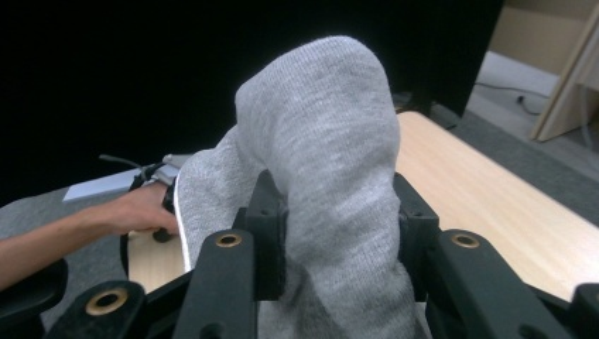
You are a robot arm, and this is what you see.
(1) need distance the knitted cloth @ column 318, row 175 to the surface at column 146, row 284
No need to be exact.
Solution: The real-world distance between the knitted cloth @ column 318, row 175 and the surface at column 146, row 284 is approximately 41 centimeters.
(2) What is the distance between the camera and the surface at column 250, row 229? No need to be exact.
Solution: The distance from the camera to the surface at column 250, row 229 is 8 centimeters.
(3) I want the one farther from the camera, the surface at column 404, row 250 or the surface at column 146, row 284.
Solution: As for the surface at column 404, row 250 and the surface at column 146, row 284, the farther away is the surface at column 146, row 284.
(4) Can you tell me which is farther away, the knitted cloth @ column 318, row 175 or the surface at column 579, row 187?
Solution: Out of the knitted cloth @ column 318, row 175 and the surface at column 579, row 187, the one further from the camera is the surface at column 579, row 187.
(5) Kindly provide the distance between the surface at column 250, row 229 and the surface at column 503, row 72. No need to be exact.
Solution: The distance from the surface at column 250, row 229 to the surface at column 503, row 72 is 278 centimeters.
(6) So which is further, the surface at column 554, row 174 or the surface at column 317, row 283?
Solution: Between the surface at column 317, row 283 and the surface at column 554, row 174, the one that lies farther from the camera is the surface at column 554, row 174.
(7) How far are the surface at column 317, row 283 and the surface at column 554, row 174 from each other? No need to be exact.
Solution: The distance from the surface at column 317, row 283 to the surface at column 554, row 174 is 187 centimeters.
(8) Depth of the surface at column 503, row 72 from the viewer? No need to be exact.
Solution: By my estimate, the surface at column 503, row 72 is 226 centimeters from the camera.
